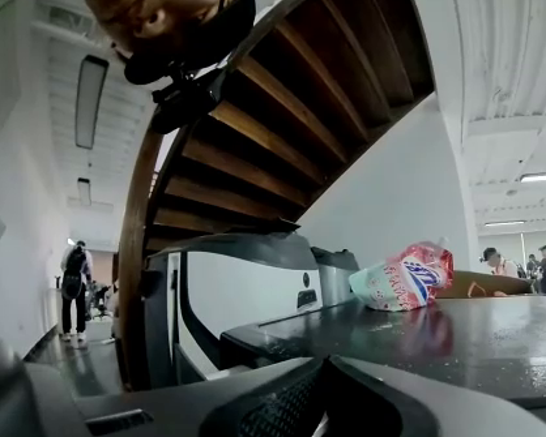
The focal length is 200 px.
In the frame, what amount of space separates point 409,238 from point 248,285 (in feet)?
4.580

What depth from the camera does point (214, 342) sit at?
0.486 metres

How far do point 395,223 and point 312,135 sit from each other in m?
0.976

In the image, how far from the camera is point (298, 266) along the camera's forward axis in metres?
0.657

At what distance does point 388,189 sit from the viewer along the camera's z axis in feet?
4.985

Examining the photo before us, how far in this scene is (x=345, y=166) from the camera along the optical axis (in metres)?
1.806

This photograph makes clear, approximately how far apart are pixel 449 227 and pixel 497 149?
221.1 centimetres

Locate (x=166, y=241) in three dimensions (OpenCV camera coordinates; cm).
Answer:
(-94.6, 18.0, 172.8)

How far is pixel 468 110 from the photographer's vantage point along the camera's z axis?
1252mm

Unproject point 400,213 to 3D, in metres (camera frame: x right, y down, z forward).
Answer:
(1.037, -0.076, 1.414)

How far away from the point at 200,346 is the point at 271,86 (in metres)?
1.329

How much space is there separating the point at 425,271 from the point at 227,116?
1.283 meters

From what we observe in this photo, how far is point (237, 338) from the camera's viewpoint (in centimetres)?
22.9

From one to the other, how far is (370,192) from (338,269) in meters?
0.879

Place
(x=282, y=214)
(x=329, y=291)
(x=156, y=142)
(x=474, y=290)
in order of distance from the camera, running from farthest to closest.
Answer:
(x=282, y=214), (x=156, y=142), (x=329, y=291), (x=474, y=290)

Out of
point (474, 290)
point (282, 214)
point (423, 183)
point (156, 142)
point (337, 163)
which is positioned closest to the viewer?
point (474, 290)

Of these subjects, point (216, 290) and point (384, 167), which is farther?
point (384, 167)

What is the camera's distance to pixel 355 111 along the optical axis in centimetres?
150.6

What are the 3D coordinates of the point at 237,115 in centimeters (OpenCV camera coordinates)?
(-24.3, -64.7, 124.2)

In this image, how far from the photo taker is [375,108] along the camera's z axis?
4.826ft

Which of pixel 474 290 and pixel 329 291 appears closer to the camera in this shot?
pixel 474 290

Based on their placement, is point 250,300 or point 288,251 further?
point 288,251

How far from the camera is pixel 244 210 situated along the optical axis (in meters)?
1.780
